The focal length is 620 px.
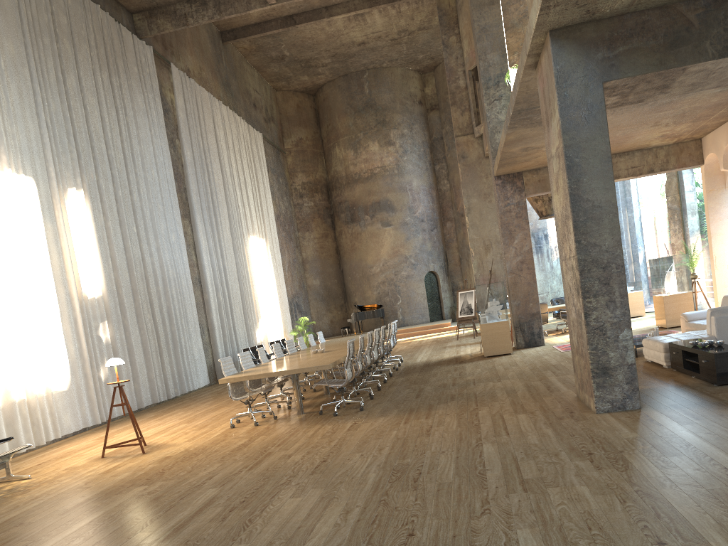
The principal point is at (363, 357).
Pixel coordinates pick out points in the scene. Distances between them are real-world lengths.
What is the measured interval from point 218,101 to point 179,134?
153 inches

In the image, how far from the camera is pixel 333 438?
7.25 metres

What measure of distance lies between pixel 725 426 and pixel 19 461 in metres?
8.94

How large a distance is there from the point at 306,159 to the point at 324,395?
20.0 meters

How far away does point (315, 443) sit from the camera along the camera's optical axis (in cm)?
712

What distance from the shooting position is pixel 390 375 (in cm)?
1244

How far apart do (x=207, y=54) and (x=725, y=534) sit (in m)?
21.0

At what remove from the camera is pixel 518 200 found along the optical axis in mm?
13694

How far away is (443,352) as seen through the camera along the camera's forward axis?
16.1 m

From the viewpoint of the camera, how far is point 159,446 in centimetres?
846

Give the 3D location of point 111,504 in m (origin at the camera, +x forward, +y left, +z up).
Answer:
(5.77, 2.33, -1.36)

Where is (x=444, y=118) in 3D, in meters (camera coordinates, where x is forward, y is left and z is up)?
(28.05, -3.62, 10.73)

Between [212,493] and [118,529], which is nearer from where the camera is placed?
[118,529]

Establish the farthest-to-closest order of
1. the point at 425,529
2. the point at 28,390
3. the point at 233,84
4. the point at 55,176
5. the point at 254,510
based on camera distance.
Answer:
the point at 233,84, the point at 55,176, the point at 28,390, the point at 254,510, the point at 425,529

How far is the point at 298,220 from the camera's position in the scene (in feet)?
93.1

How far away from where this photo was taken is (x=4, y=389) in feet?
30.4

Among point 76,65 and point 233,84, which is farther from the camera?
point 233,84

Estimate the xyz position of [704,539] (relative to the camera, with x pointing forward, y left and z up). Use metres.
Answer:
(3.22, -1.75, -0.94)

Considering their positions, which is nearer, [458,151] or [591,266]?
[591,266]

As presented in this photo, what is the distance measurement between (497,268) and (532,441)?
616 inches

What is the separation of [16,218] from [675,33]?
9416mm

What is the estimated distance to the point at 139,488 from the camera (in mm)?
6214

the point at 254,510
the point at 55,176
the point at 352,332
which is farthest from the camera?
the point at 352,332
